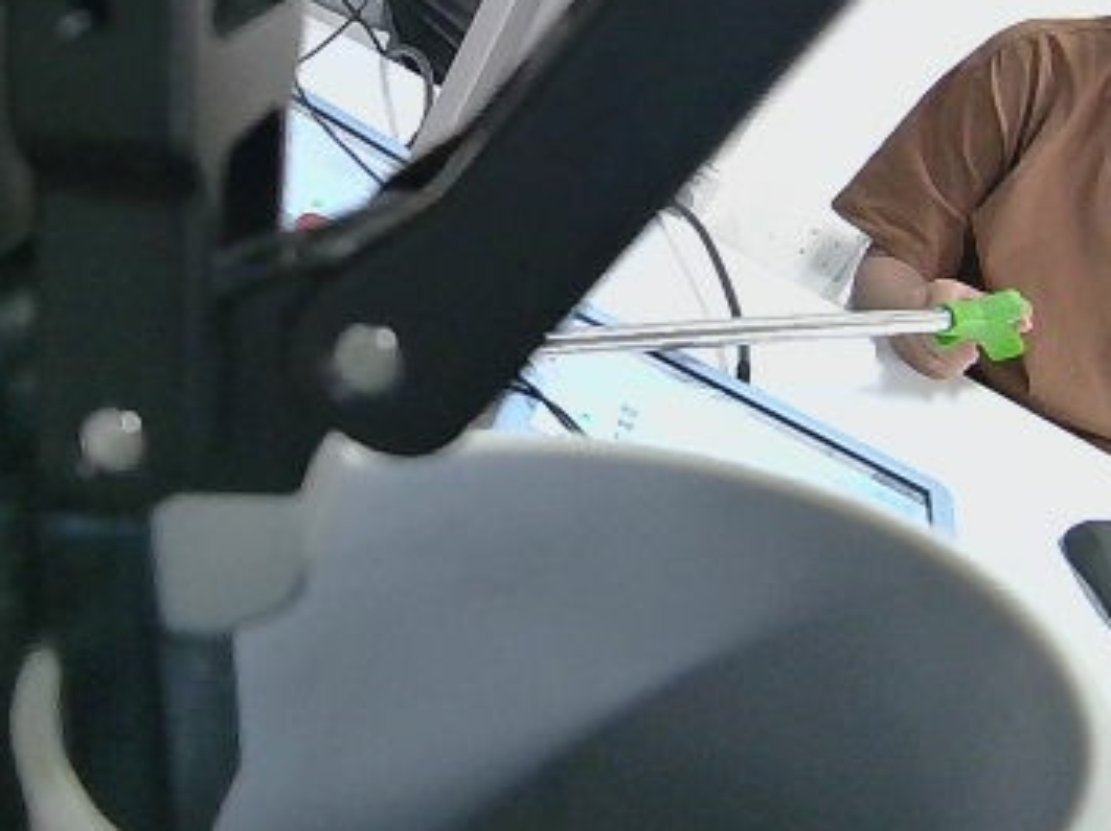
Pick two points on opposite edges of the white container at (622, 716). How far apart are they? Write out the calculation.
Real size ≈ 8.6 cm
Edges: (17, 710), (1103, 710)
Size in the image = 1103 - 17 = 1086 px
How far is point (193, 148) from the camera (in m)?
0.10
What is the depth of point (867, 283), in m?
1.50
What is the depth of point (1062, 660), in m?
0.12
